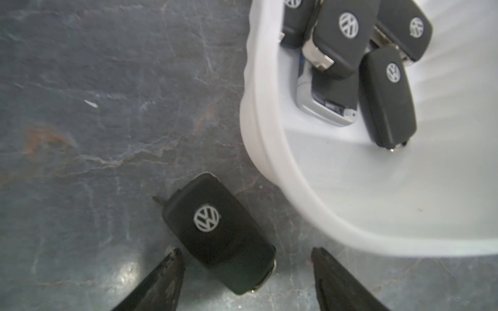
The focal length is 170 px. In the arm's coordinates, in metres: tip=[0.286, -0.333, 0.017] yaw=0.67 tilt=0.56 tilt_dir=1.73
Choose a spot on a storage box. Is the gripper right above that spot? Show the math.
Storage box: at (258, 121)
Where the gripper would land: (247, 255)
Gap right in the image ≈ -0.012 m (measured in the arm's xy plane; from this camera angle, the point appears right of the landing spot)
Gap up in the image ≈ 0.058 m
Image right, in the arm's axes = (cos(yaw), sin(yaw)) = (cos(0.67), sin(0.67)) = (0.784, 0.621)
Image up, in the arm's axes = (-sin(yaw), cos(yaw)) = (-0.621, 0.784)
Move = gap right * image right + gap up * image up = -0.012 * (0.784, 0.621) + 0.058 * (-0.621, 0.784) = (-0.045, 0.038) m
Target = tip + move = (0.286, -0.333) + (-0.045, 0.038) = (0.241, -0.295) m
Length of the move = sqrt((-0.045)^2 + 0.038^2) = 0.059 m
Lined up (within 0.02 m)? 0.059 >= 0.02, so no
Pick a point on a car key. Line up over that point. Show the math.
Car key: at (215, 231)
Where the gripper would land: (247, 255)
Gap right in the image ≈ -0.017 m
Gap up in the image ≈ 0.016 m
Image right, in the arm's axes = (cos(yaw), sin(yaw)) = (cos(0.67), sin(0.67)) = (0.784, 0.621)
Image up, in the arm's axes = (-sin(yaw), cos(yaw)) = (-0.621, 0.784)
Move = gap right * image right + gap up * image up = -0.017 * (0.784, 0.621) + 0.016 * (-0.621, 0.784) = (-0.023, 0.002) m
Target = tip + move = (0.286, -0.333) + (-0.023, 0.002) = (0.263, -0.331) m
Length of the move = sqrt((-0.023)^2 + 0.002^2) = 0.023 m
Lined up to begin with (within 0.02 m)? 0.023 >= 0.02, so no
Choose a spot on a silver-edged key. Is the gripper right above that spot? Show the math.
Silver-edged key: at (323, 107)
Where the gripper would land: (247, 255)
Gap right in the image ≈ 0.046 m
Gap up in the image ≈ 0.078 m
Image right, in the arm's axes = (cos(yaw), sin(yaw)) = (cos(0.67), sin(0.67)) = (0.784, 0.621)
Image up, in the arm's axes = (-sin(yaw), cos(yaw)) = (-0.621, 0.784)
Move = gap right * image right + gap up * image up = 0.046 * (0.784, 0.621) + 0.078 * (-0.621, 0.784) = (-0.012, 0.090) m
Target = tip + move = (0.286, -0.333) + (-0.012, 0.090) = (0.274, -0.243) m
Length of the move = sqrt((-0.012)^2 + 0.090^2) = 0.091 m
Lined up (within 0.02 m)? 0.091 >= 0.02, so no
